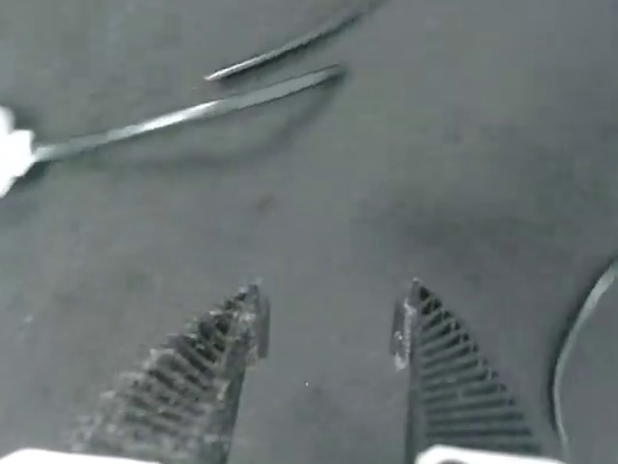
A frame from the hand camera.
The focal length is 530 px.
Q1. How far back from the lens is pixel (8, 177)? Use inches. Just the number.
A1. 7.3

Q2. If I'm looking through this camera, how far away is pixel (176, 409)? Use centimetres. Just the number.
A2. 9.1

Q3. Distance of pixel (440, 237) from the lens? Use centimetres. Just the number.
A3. 21.8

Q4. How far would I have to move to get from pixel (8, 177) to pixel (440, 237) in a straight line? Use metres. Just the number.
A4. 0.163

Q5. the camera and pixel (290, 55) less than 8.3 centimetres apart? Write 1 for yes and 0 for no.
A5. 0

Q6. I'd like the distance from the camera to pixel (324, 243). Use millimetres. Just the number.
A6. 211

